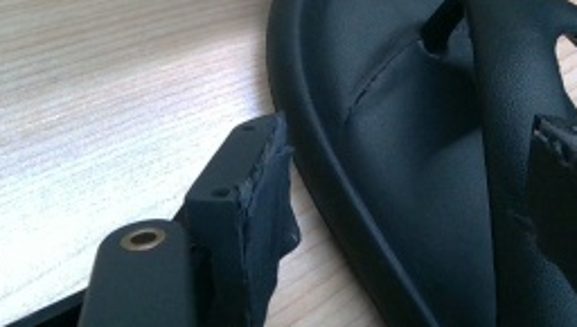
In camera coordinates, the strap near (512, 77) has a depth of 13 centimeters.
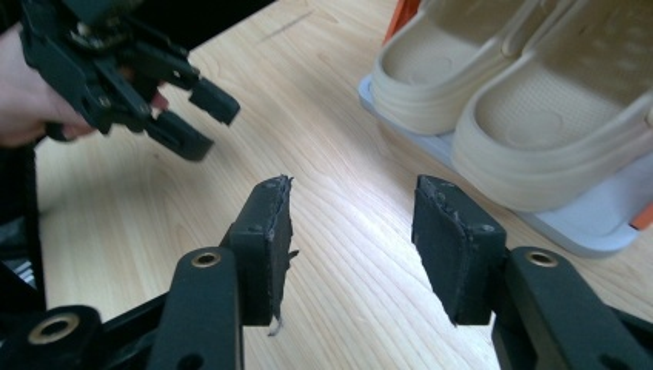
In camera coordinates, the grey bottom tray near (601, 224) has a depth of 21 centimeters.
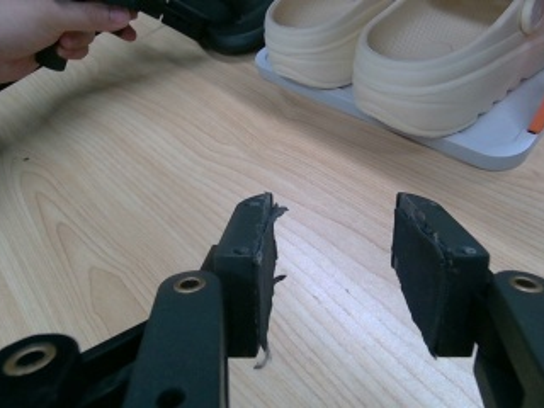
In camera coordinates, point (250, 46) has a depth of 36 centimeters.
